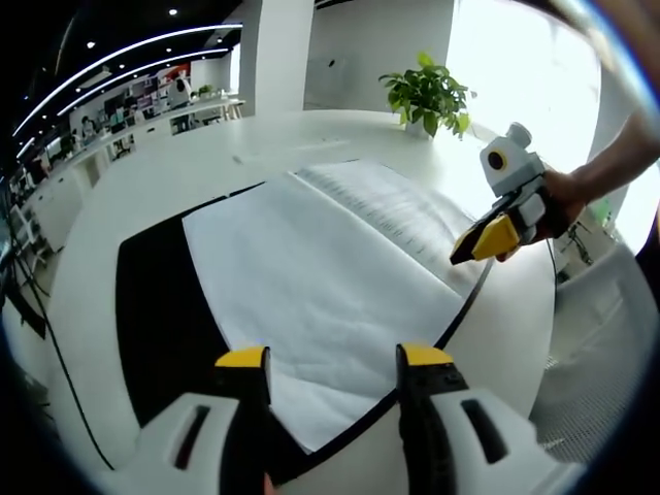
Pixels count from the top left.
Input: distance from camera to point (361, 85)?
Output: It's 2366mm away.
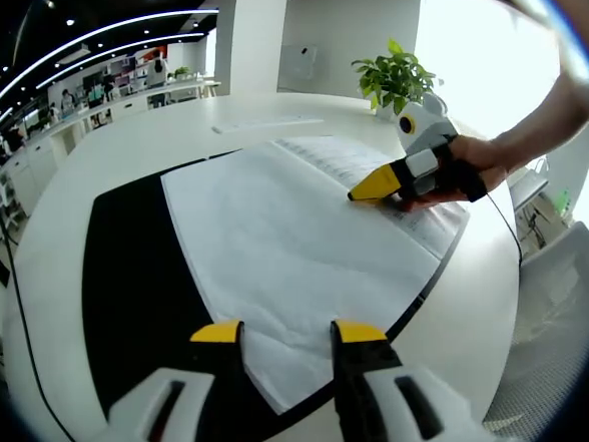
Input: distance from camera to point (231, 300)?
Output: It's 132mm away.
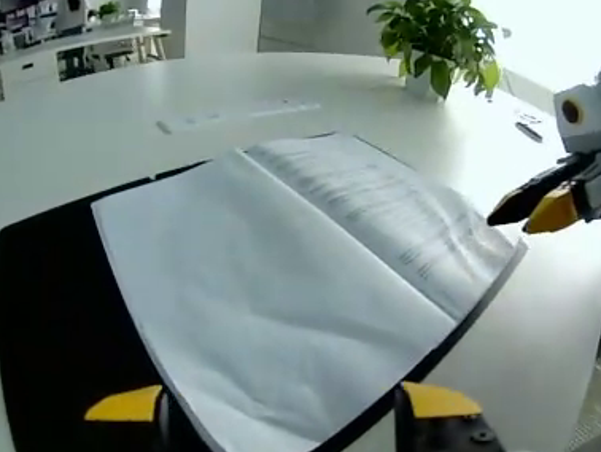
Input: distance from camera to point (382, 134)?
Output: It's 534mm away.
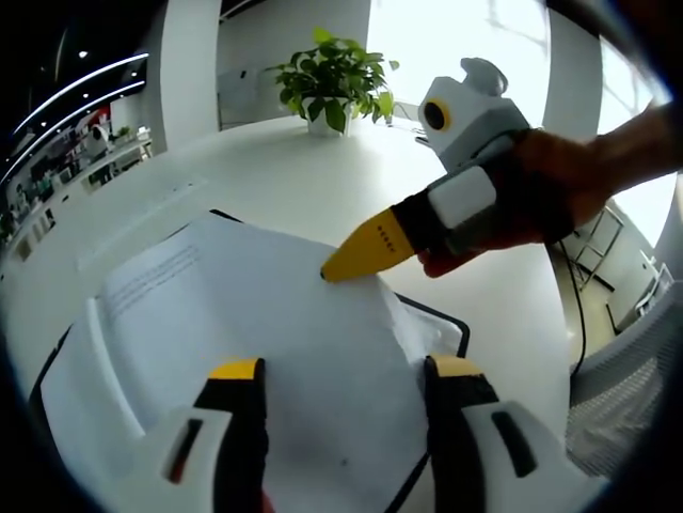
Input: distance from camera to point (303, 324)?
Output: It's 135mm away.
